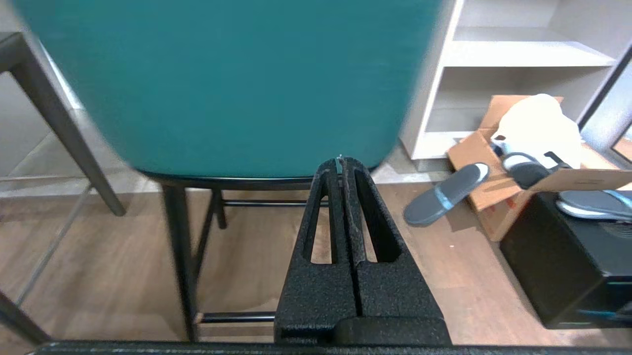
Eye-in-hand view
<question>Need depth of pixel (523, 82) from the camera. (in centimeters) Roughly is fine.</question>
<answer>Approx. 135 centimetres</answer>
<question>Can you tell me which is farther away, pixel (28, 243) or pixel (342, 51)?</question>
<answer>Pixel (28, 243)</answer>
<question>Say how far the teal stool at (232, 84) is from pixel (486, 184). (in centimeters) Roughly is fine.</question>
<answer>Approx. 89 centimetres</answer>
